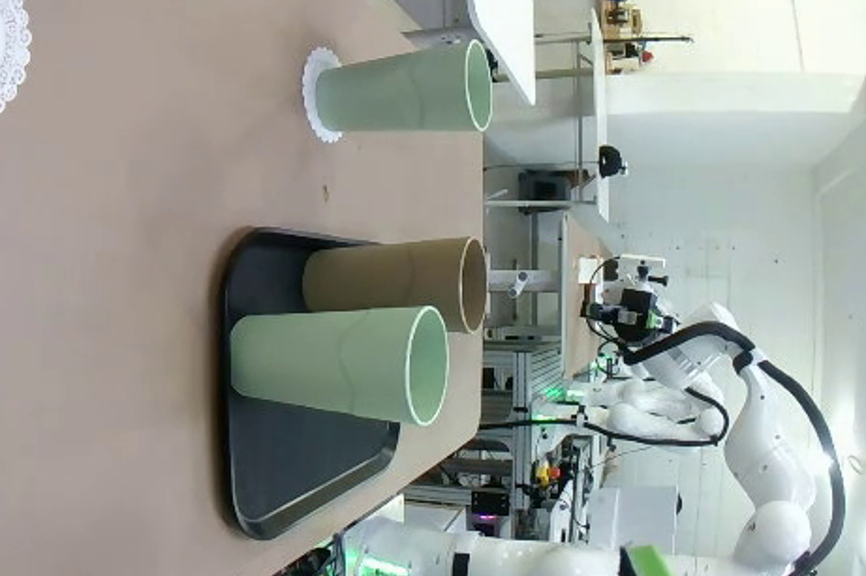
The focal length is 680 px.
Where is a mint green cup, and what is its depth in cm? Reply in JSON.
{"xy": [374, 364], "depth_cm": 43.8}
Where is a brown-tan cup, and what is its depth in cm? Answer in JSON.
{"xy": [425, 272], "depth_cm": 56.4}
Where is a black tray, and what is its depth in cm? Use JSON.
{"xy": [292, 458], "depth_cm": 60.6}
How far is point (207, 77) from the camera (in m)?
0.448
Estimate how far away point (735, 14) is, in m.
3.676
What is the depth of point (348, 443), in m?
0.719
